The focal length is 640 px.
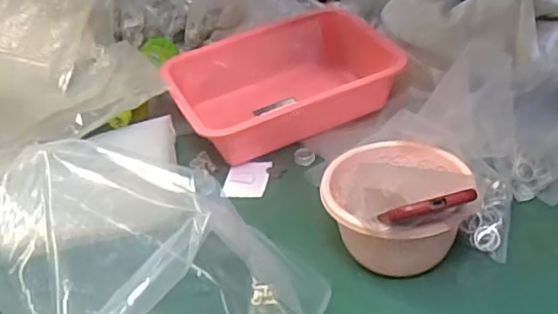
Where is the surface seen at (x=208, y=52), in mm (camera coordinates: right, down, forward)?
(-113, -167, 1021)

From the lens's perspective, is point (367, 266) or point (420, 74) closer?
point (367, 266)

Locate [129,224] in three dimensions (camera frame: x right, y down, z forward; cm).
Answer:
(-15.4, 6.9, 65.9)

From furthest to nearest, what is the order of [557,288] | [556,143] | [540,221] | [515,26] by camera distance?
[515,26] → [556,143] → [540,221] → [557,288]

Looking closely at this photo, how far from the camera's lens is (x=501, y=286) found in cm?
61.1

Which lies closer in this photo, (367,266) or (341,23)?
(367,266)

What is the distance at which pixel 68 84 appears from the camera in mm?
893

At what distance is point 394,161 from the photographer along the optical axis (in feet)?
2.290

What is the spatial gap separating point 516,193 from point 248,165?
1.093 feet

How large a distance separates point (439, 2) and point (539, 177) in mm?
323

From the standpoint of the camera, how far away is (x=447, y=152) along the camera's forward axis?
663mm

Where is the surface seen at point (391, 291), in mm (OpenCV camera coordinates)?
(111, 134, 630)

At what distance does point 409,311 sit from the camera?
0.608m

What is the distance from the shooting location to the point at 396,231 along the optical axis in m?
0.579

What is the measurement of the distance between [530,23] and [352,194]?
385 millimetres

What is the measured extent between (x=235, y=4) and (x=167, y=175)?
1.519ft

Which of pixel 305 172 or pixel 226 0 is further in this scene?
pixel 226 0

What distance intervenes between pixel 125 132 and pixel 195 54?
242mm

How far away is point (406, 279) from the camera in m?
0.645

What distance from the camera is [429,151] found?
26.67 inches

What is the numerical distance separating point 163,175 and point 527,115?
1.558 ft

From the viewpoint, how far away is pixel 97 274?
2.129ft

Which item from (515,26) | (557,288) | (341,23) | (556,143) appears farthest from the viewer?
(341,23)
